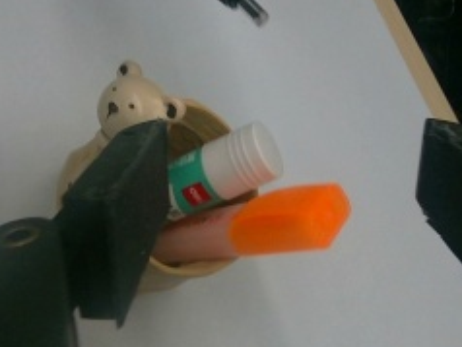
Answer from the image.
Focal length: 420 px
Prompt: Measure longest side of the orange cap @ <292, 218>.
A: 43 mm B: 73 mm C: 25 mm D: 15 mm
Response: A: 43 mm

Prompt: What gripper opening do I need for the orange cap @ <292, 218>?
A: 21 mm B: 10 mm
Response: A: 21 mm

